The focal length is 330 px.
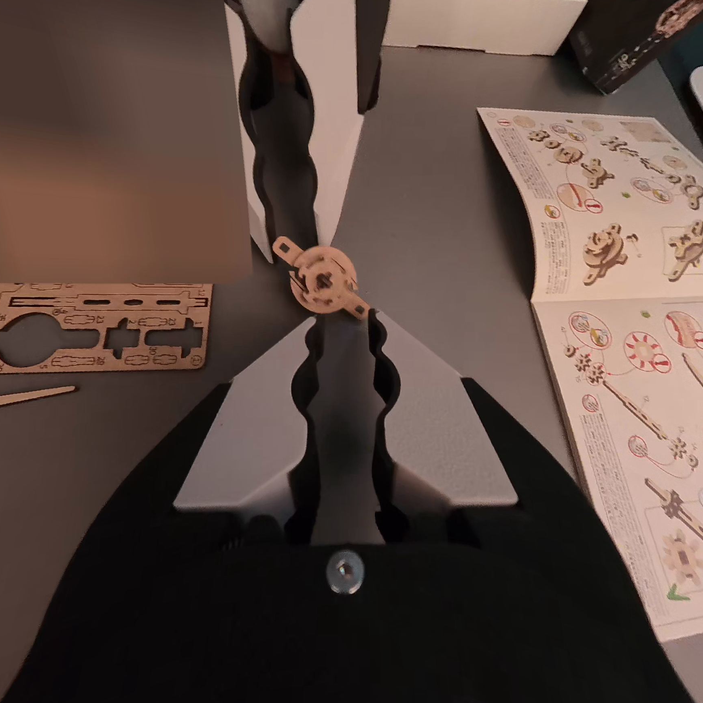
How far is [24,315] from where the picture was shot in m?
0.144

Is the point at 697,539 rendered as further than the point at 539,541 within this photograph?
Yes

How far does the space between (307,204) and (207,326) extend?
0.088 m

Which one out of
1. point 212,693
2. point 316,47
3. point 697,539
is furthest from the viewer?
point 697,539

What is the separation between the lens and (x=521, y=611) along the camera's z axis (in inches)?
1.84

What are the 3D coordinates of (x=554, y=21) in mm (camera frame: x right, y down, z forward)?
(142, -232, 224)

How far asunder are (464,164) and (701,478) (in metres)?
0.210

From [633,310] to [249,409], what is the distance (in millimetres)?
214

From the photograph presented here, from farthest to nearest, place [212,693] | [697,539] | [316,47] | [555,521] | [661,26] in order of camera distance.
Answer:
[661,26] > [697,539] > [316,47] > [555,521] > [212,693]

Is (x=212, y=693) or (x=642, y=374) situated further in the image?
(x=642, y=374)

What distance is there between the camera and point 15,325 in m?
0.144

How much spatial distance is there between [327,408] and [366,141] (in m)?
0.166

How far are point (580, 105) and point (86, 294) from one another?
13.31 inches

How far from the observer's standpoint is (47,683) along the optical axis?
0.143 feet

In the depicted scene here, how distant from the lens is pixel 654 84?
25.2 cm

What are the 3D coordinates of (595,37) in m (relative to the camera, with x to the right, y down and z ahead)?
(0.166, -0.213, 0.217)

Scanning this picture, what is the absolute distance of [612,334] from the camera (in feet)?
0.582

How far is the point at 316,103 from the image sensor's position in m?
0.130

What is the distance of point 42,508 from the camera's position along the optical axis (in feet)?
0.412

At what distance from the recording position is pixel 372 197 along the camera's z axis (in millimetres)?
189

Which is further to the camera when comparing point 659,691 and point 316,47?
point 316,47

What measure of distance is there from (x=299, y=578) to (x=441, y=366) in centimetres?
6.9

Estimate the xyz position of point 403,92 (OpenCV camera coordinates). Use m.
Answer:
(0.035, -0.176, 0.218)
